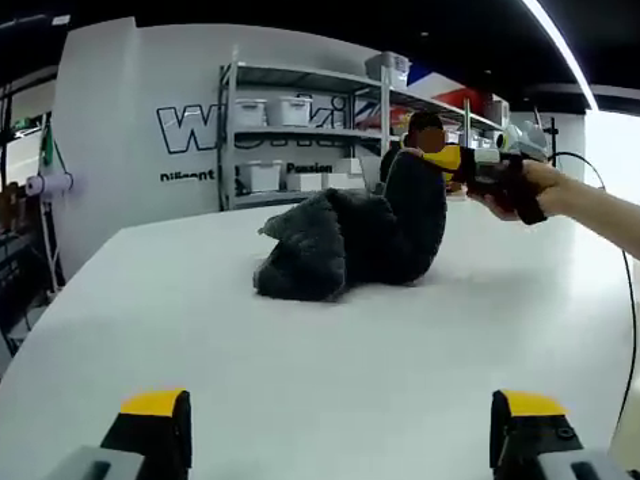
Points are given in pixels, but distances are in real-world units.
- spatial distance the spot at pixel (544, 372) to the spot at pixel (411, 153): 292 mm.
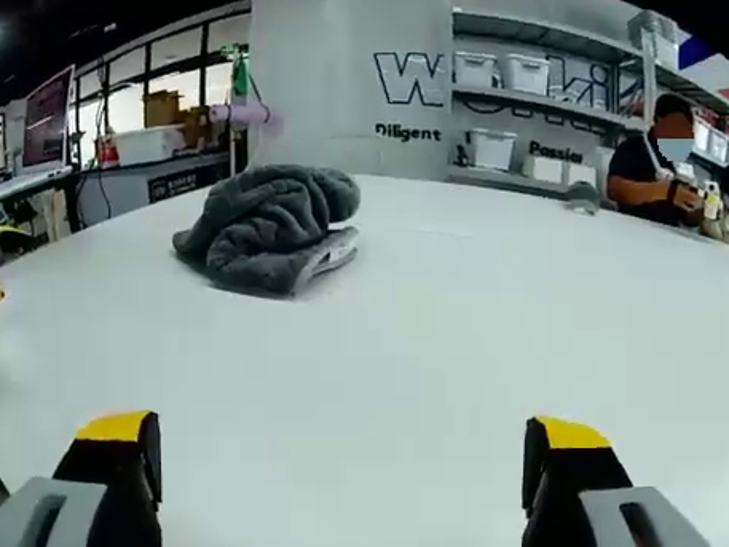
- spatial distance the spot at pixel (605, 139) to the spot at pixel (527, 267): 2701 mm.
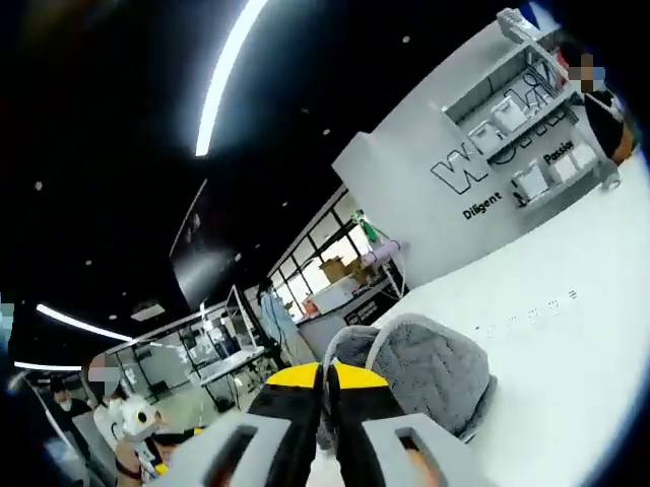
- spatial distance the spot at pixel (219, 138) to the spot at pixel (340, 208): 1789 mm.
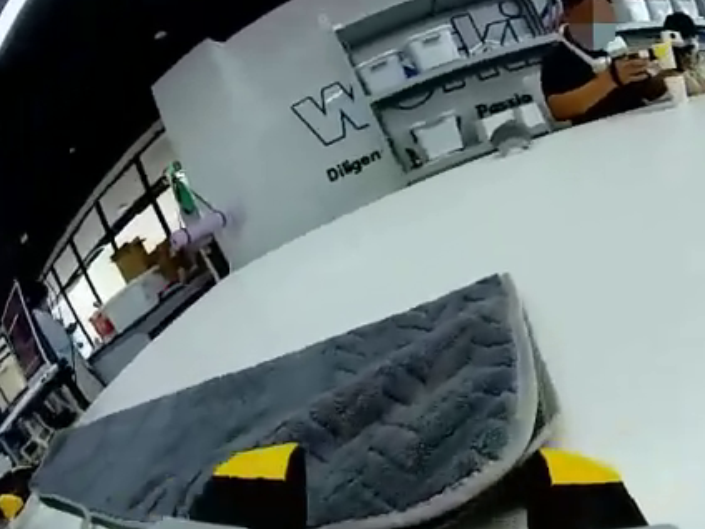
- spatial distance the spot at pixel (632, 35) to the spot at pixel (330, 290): 2965 mm.
